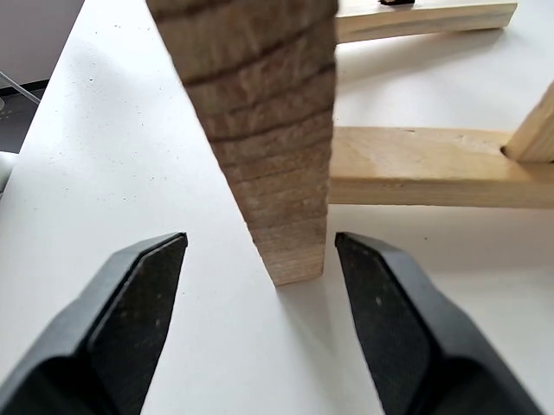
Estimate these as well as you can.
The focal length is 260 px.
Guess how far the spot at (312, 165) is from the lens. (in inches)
The depth is 2.6 in.

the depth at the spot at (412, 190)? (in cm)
11.4 cm from the camera.

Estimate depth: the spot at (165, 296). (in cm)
I'd say 8.2 cm.

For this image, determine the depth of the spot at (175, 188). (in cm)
Somewhere near 16.9 cm.

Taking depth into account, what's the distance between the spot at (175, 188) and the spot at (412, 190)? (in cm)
roughly 13.5 cm

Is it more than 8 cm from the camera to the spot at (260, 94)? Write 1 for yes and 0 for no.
0

